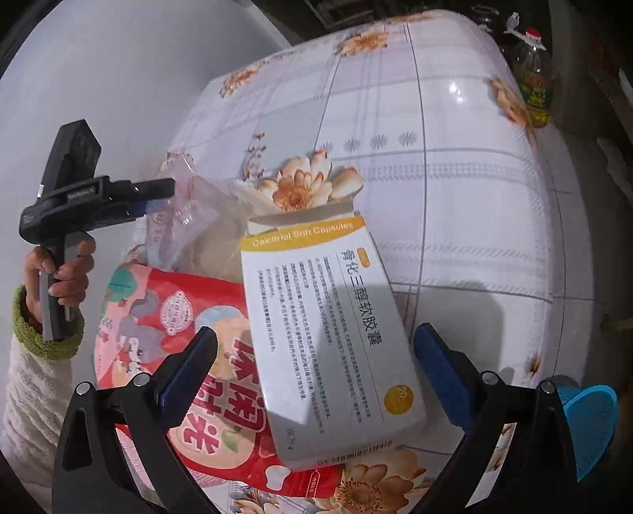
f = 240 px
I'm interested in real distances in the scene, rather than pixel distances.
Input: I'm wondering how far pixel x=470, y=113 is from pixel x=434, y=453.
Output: 0.242 meters
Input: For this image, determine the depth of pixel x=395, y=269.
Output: 0.144 meters
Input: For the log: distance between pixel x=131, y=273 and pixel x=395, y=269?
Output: 0.198 meters
